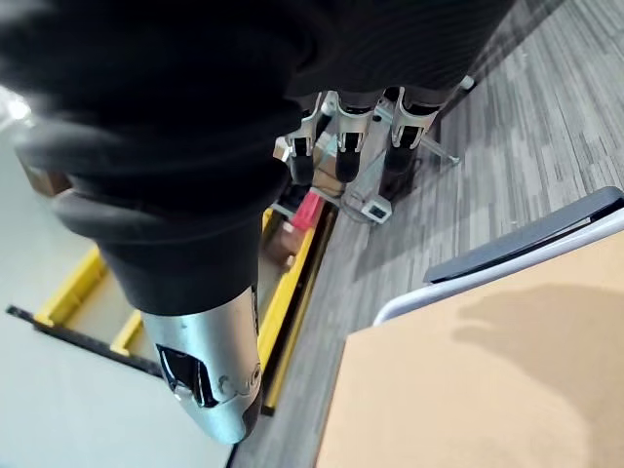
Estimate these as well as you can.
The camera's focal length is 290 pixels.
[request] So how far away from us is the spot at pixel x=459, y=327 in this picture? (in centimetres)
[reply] 19.8 centimetres
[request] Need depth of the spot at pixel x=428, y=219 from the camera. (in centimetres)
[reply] 130.2 centimetres
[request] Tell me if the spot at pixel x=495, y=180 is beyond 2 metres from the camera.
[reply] no
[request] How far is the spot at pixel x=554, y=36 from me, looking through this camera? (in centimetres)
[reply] 111.4 centimetres
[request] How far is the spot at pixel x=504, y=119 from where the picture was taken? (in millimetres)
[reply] 1164 millimetres
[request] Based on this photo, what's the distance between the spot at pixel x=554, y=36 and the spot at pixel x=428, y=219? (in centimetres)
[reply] 81.7 centimetres
